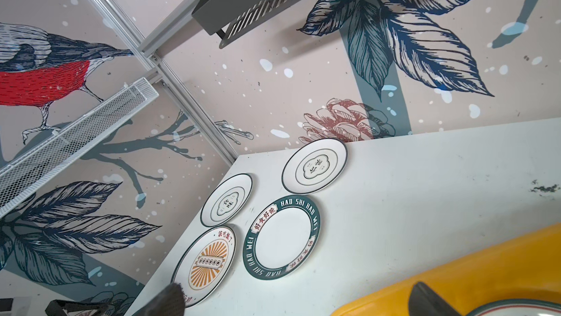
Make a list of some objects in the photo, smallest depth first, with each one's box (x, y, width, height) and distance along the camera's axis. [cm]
round plate: [243, 195, 78, 85]; 47.5 cm
round plate: [171, 226, 65, 82]; 52.6 cm
round plate: [282, 138, 66, 56]; 58.1 cm
round plate: [200, 174, 53, 53]; 67.8 cm

